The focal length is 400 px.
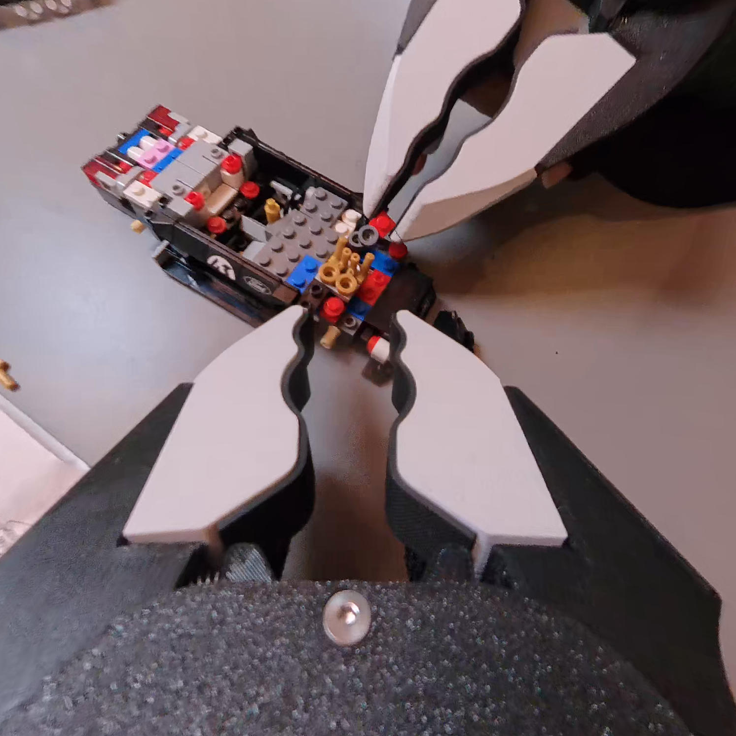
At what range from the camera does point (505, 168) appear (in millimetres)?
136

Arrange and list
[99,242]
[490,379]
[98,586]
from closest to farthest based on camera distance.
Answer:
[98,586] < [490,379] < [99,242]

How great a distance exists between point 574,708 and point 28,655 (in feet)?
0.208

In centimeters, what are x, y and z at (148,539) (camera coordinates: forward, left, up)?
(6.2, 3.4, -2.6)

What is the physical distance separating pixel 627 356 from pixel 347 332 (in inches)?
5.13

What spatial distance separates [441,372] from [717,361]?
173 mm

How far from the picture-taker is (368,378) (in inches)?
6.60

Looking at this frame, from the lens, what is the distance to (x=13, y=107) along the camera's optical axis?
7.37 inches

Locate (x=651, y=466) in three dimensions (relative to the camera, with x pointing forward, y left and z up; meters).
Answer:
(0.171, -0.117, -0.039)

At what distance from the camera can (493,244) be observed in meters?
0.198

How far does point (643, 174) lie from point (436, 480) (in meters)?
0.233

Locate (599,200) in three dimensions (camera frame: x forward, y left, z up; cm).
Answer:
(21.6, -12.7, 9.3)

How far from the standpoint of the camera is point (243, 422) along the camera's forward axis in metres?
0.082

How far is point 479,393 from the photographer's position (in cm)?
9.3

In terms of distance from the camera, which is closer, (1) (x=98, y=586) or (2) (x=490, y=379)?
(1) (x=98, y=586)

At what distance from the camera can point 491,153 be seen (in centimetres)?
13.5

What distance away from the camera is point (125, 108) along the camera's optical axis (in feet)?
0.643

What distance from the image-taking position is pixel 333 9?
24.2 cm

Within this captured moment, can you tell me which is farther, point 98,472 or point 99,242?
point 99,242

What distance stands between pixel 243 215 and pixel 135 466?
0.440 ft

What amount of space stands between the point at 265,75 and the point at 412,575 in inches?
10.34

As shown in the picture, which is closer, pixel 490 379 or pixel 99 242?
pixel 490 379

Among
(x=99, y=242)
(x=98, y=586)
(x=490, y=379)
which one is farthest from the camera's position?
(x=99, y=242)
